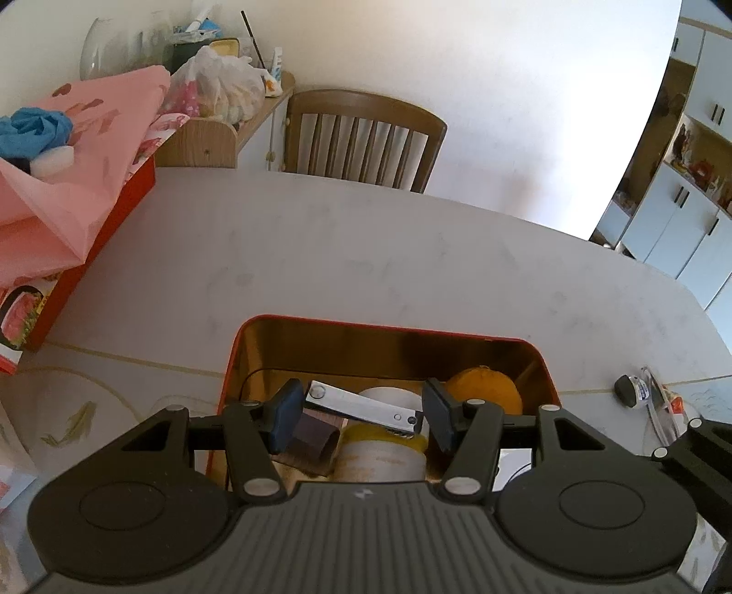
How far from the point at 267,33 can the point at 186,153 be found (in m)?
0.639

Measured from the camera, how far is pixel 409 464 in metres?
0.144

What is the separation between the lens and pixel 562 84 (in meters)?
0.810

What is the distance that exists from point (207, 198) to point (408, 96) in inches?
31.10

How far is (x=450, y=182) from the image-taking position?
109.4 cm

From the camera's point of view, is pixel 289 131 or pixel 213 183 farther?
pixel 289 131

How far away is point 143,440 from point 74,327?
0.715ft

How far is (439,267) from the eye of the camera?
343 mm

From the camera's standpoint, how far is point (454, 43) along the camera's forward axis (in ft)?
2.481

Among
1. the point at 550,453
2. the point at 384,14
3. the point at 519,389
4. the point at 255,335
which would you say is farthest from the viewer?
the point at 384,14

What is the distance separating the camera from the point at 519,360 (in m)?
0.201

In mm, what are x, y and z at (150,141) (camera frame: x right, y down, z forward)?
(-169, -130, 213)

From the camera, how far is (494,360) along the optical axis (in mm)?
204

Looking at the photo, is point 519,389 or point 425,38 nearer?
point 519,389

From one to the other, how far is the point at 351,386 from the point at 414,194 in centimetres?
32.2

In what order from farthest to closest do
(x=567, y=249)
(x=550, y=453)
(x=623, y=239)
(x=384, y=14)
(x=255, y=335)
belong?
(x=623, y=239) > (x=384, y=14) > (x=567, y=249) > (x=255, y=335) > (x=550, y=453)

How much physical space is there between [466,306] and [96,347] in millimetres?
318

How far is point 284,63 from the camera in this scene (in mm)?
790

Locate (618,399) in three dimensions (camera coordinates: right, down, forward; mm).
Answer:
(254, 95, 260)

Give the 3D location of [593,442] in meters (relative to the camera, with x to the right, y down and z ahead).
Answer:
(0.057, 0.034, 0.065)

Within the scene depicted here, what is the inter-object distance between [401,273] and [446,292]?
4.7cm

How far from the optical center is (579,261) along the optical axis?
436 millimetres

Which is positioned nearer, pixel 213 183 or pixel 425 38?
pixel 213 183
